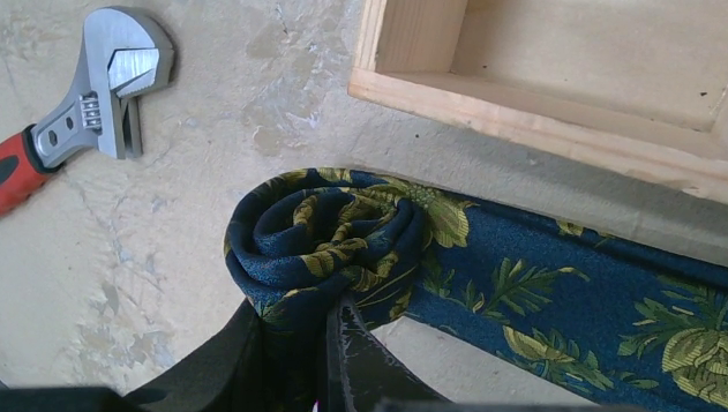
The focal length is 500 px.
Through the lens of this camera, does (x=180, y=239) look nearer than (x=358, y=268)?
No

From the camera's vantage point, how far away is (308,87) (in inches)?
7.28

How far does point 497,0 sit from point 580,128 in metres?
0.07

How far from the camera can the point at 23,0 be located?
0.863ft

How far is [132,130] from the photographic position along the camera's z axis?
0.23m

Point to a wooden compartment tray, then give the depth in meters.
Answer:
(526, 124), 0.099 meters

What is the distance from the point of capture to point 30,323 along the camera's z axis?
347 millimetres

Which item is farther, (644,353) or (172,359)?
(172,359)

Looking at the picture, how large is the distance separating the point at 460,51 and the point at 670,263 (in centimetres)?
8.2

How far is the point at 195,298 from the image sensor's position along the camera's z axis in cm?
24.4

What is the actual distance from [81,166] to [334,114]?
0.17 meters

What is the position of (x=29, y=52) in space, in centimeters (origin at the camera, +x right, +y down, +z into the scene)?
(-19.3, -8.8, 27.2)

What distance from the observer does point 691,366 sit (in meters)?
0.13

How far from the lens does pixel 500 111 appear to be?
10.1 cm

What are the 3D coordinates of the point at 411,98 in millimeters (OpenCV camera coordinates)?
(10, -23, 110)

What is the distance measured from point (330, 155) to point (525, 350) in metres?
0.09

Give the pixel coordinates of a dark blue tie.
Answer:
[584,302]

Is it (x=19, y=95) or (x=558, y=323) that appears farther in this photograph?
(x=19, y=95)

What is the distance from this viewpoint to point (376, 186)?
16.4cm
